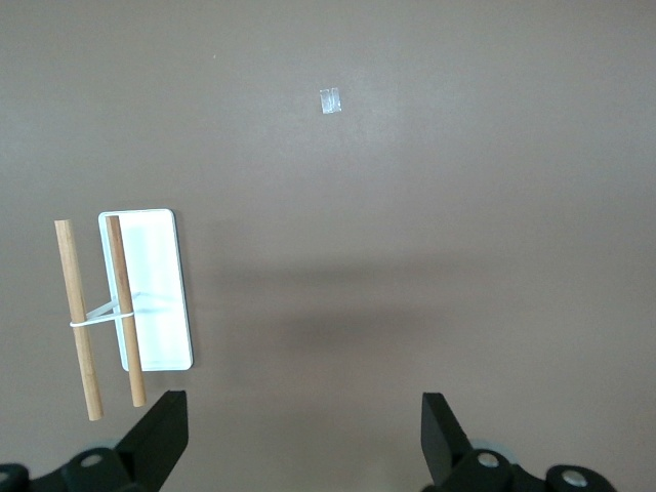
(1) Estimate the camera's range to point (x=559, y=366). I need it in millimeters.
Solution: 572 millimeters
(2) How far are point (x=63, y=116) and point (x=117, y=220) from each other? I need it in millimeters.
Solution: 204 millimeters
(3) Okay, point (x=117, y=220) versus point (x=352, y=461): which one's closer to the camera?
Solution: point (x=117, y=220)
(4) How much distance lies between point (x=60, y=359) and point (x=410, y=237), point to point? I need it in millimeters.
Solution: 556 millimeters
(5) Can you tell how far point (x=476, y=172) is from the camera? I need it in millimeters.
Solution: 528 millimeters
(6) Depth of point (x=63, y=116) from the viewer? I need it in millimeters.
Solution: 536 millimeters
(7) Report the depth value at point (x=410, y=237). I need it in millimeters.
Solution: 547 millimeters
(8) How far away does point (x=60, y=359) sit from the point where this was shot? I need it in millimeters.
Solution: 601 millimeters
